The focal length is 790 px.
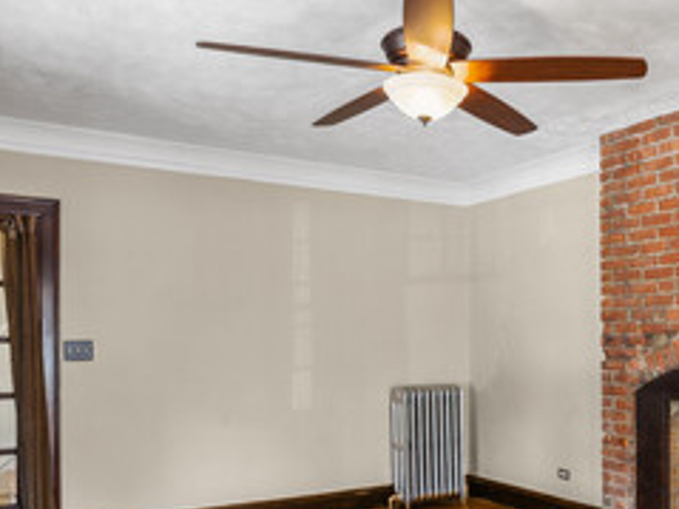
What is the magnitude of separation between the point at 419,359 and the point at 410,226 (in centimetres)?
105

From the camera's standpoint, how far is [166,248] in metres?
5.48

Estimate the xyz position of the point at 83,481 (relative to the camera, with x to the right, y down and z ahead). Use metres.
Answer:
(-1.51, 1.41, 5.10)

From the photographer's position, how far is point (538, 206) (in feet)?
18.1

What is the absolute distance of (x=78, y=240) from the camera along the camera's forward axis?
527cm

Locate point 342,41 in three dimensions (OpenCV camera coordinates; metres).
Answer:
(0.05, -0.88, 3.44)

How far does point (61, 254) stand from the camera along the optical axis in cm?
521

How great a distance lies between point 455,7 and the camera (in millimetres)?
3035

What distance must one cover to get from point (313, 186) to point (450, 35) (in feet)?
11.0

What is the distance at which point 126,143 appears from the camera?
17.6 feet

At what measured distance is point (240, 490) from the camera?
550 cm

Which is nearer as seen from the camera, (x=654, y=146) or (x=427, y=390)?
(x=654, y=146)

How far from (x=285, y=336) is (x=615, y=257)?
95.6 inches

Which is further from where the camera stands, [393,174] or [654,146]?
[393,174]

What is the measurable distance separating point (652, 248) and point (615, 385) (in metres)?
0.84

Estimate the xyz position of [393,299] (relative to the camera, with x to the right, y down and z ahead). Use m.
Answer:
(0.46, 0.37, 6.12)

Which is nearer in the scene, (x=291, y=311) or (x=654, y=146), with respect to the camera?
(x=654, y=146)

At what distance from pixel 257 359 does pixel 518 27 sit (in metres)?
3.23

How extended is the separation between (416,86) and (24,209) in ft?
10.8

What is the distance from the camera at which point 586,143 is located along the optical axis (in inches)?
193

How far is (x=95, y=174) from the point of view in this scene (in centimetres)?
535
